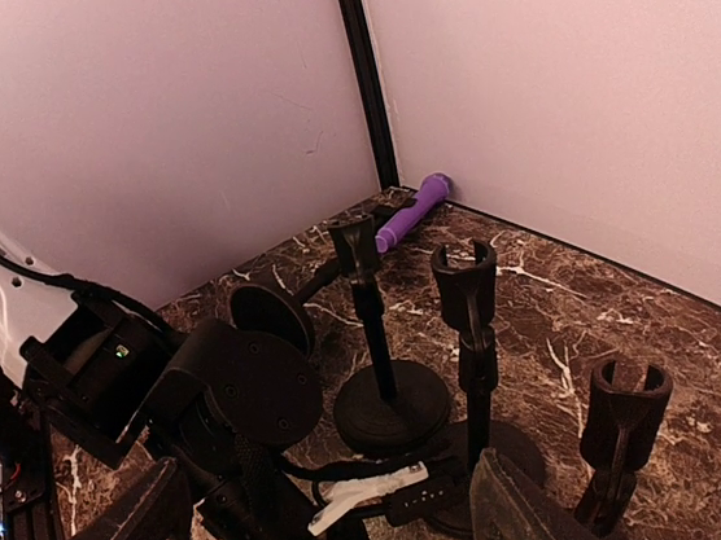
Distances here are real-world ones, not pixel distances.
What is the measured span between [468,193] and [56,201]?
660 millimetres

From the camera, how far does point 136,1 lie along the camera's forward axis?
19.94 inches

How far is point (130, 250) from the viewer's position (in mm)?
636

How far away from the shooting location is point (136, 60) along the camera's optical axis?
1.779 ft

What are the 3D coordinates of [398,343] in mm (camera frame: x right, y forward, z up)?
(43, 493, -83)

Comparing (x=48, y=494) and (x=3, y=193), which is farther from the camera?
(x=3, y=193)

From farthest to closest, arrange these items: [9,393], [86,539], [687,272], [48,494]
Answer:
[687,272]
[9,393]
[48,494]
[86,539]

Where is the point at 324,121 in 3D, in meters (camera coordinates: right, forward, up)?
(-0.063, 0.772, 0.270)

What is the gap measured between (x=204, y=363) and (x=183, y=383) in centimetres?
1.4

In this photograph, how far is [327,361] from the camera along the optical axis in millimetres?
490

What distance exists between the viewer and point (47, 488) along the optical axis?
366mm

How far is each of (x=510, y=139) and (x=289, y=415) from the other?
1.808 ft

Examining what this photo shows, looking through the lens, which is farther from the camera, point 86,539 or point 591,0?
point 591,0

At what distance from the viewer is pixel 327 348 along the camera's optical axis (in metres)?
0.510

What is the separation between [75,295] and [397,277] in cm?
43.8

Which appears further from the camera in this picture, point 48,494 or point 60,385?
point 48,494

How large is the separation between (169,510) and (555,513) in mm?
79

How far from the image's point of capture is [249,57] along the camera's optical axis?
0.647 metres

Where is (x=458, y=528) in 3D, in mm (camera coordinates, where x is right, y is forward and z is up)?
(76, 291, -194)

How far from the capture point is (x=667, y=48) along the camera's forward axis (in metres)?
0.358

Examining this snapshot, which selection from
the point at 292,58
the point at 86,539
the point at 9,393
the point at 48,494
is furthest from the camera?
the point at 292,58

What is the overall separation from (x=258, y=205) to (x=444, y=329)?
413 mm

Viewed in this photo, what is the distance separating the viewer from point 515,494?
0.077 m
